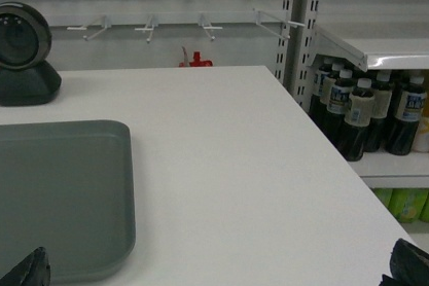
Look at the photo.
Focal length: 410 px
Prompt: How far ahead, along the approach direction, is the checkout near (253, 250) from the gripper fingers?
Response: roughly 0.181 m

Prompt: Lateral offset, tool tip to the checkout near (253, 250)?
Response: right 0.049 m

